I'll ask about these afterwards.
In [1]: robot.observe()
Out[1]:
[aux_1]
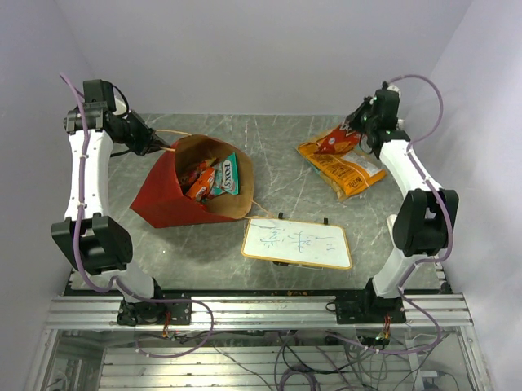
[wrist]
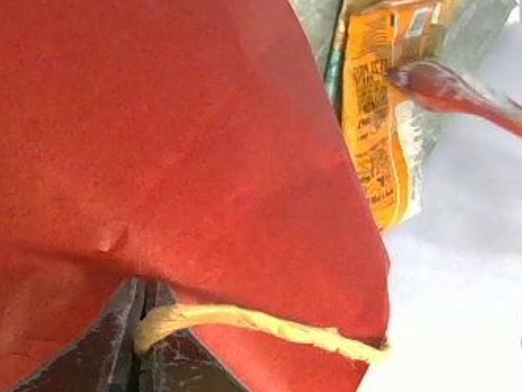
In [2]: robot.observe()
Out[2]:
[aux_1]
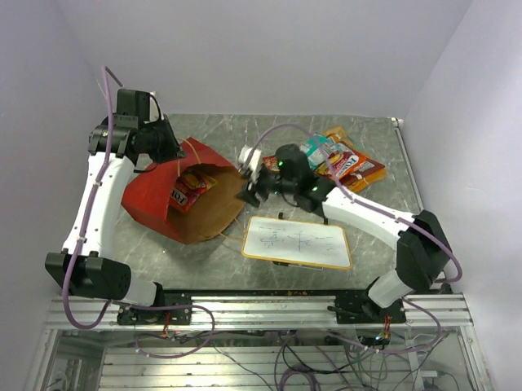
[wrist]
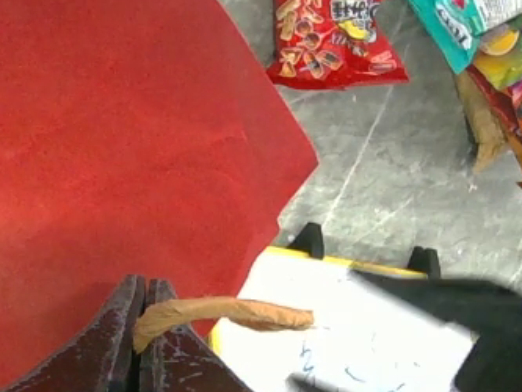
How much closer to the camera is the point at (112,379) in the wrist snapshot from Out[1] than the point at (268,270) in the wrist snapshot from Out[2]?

39.3 centimetres.

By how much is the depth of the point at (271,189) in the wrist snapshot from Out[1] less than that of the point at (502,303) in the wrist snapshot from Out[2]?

11.7 centimetres.

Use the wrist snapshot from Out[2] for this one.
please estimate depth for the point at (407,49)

About 56.6 centimetres.

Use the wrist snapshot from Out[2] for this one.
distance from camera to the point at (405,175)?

About 59.6 centimetres.

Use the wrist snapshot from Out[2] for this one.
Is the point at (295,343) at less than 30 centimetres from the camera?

No.

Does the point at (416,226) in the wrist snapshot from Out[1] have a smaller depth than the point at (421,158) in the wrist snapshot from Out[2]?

No.

